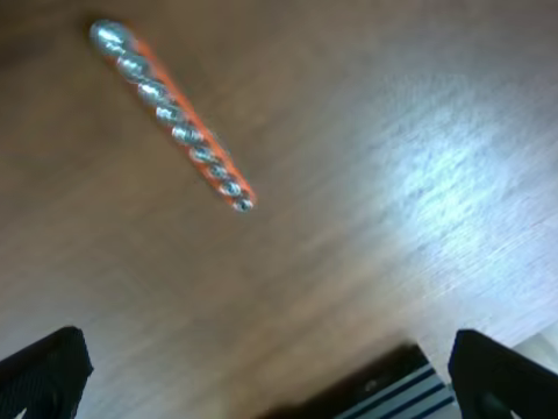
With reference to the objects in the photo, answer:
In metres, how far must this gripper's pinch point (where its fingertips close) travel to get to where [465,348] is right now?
0.048

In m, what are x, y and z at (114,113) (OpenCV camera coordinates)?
(-0.094, -0.055, 0.212)

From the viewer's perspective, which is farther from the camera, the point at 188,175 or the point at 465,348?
the point at 188,175

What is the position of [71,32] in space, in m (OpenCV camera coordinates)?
(-0.110, -0.094, 0.194)

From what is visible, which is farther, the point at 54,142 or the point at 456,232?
the point at 456,232

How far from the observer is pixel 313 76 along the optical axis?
0.219 meters

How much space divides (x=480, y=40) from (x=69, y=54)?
0.233 m

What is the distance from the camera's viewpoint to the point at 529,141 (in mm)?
252

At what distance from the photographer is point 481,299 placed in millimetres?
300

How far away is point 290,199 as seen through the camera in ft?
0.808

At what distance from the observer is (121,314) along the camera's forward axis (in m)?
0.263

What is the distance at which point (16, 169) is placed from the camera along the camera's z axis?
0.708 ft

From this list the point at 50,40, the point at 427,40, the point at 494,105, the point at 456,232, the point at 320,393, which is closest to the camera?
the point at 50,40

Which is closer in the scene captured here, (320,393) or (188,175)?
(188,175)

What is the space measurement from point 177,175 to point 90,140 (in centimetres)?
5.4

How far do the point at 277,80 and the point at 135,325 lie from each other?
0.194 metres

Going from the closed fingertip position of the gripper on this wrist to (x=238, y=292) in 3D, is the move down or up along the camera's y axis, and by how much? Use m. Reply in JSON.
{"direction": "down", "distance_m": 0.025}

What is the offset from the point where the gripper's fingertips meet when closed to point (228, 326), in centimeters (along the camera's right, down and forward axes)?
(-3.4, 5.2, 18.3)

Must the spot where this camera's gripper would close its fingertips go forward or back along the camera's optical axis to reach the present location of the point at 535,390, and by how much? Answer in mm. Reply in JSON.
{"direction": "back", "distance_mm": 27}

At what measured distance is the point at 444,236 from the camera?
0.273m

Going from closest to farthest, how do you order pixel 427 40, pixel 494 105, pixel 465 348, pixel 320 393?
pixel 465 348 < pixel 427 40 < pixel 494 105 < pixel 320 393

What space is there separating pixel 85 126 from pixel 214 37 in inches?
3.51

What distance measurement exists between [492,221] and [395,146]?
0.097 meters

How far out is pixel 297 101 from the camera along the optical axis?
0.223m

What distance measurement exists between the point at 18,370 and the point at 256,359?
0.243m

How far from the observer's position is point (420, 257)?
0.908 feet

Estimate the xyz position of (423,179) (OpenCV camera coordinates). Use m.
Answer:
(0.096, -0.020, 0.253)
